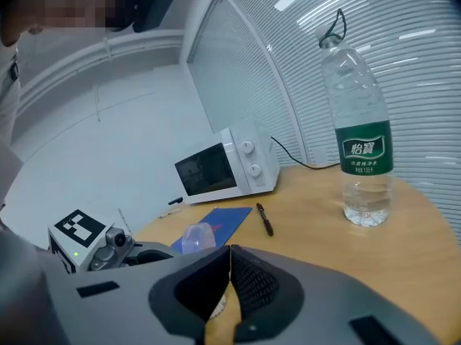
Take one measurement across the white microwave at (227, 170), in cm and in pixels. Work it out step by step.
Actual span ≈ 24.2 cm
Endpoints: (219, 131), (233, 197)
Span in pixels = √((233 - 219)² + (197 - 131)²) = 67 px
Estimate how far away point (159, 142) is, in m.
1.414
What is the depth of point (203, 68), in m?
1.115
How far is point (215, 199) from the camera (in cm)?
51.7
